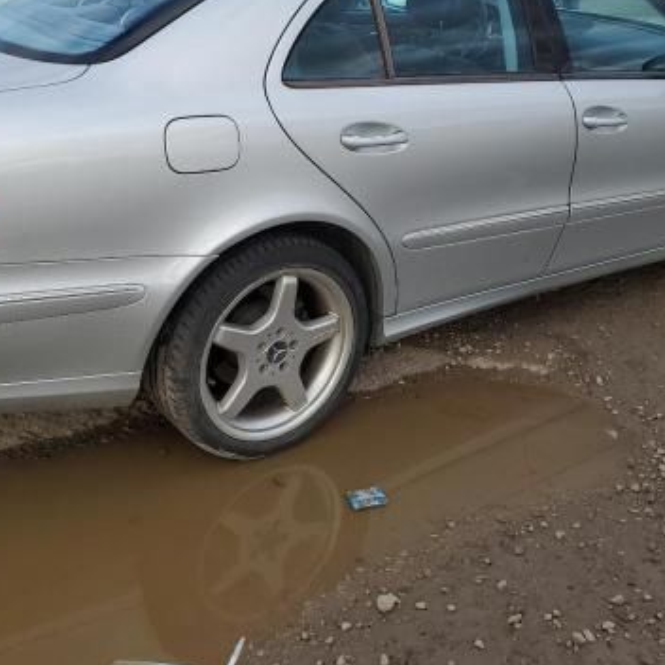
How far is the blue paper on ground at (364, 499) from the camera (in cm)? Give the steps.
Edges: (346, 502), (386, 494)
True size ≈ 11.4 cm
Size in pixels = √((386 - 346)² + (502 - 494)²) = 41 px
Focal length ≈ 980 px
Distance = focal length · true size / size in pixels = 980 · 11.4 / 41 = 272.5 cm
